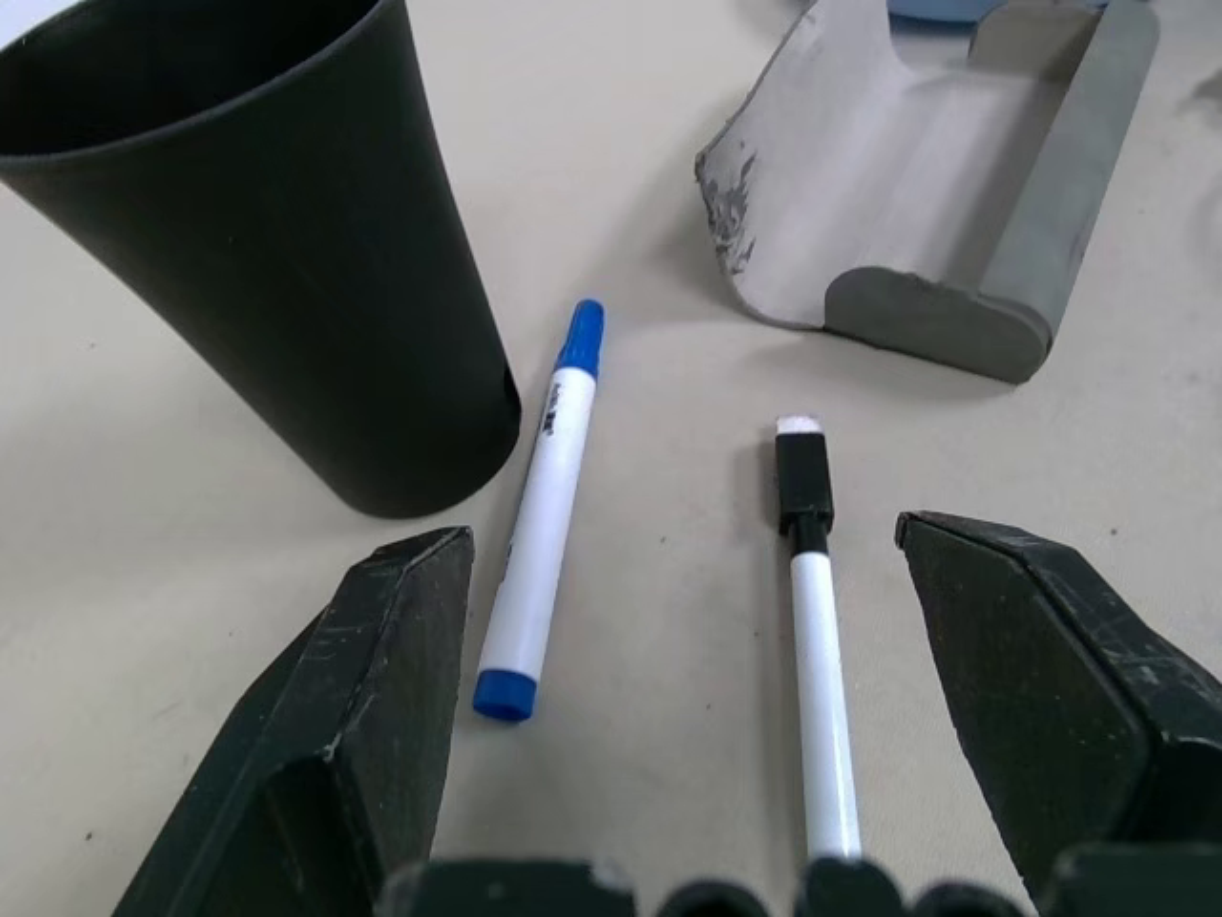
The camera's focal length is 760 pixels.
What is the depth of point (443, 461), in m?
0.178
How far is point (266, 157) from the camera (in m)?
0.108
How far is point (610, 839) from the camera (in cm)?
14.4
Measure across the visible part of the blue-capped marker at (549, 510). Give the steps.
Physical size ~ 1.1 cm
Opposite edges: (521, 504), (569, 515)
Size in pixels = sqrt((569 - 521)**2 + (515 - 504)**2) = 49 px
